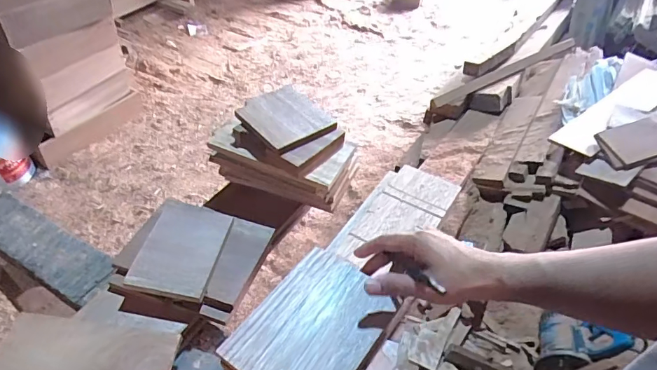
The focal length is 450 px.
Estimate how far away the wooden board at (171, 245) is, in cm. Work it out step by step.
Opposite edges: (195, 205), (160, 295)
Actual size ~ 13.2 cm
Size in the image = sqrt((195 - 160)**2 + (295 - 205)**2) = 97 px
Depth = focal length * actual size / size in the image = 450 * 13.2 / 97 = 61.2 cm
